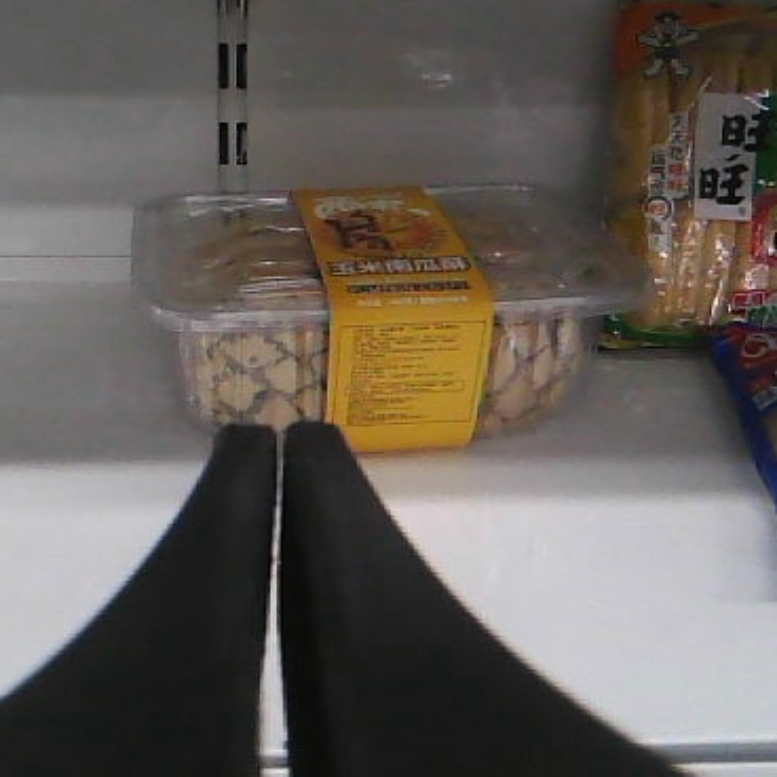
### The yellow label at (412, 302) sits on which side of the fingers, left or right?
Right, as far as I can tell.

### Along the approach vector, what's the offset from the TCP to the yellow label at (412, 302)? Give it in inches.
Around 12.3 in forward.

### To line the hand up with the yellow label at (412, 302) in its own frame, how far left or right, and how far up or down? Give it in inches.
The gripper should go 2.3 in right and 4.6 in down.

